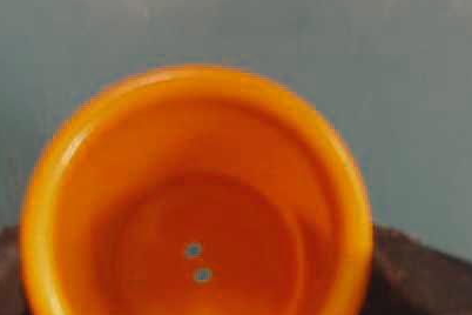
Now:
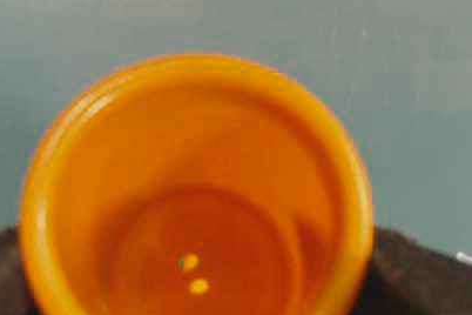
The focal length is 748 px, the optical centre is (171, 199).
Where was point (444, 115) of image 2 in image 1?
[467, 14]
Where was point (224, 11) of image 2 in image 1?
out of view
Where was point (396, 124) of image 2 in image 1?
[421, 21]
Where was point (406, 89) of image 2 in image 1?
out of view
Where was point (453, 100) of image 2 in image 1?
out of view
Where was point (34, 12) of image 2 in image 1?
out of view
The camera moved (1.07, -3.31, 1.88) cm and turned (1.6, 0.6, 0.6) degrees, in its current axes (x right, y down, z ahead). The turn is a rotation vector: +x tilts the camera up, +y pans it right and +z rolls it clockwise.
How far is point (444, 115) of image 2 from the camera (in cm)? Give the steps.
Same point in image 1: (467, 14)
Lens distortion: small
With the camera's turn undone = (467, 14) rotated by (-1.6, -0.6, -0.6) degrees = (454, 34)
Shift in y = 34 - 115 = -81 px
Pixels from centre = 34 - 199 = -165 px
Depth = (focal length * move down - pixels from centre * move ahead) / shift = (748 * (-3.31) - (-165) * 1.88) / (-81) = (-2475.88 - (-310.2)) / (-81) = -2165.68 / (-81) = 26.7 cm
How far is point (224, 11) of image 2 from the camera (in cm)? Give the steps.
Same point in image 1: out of view, so can't triangulate
Estimated depth: about 27.1 cm
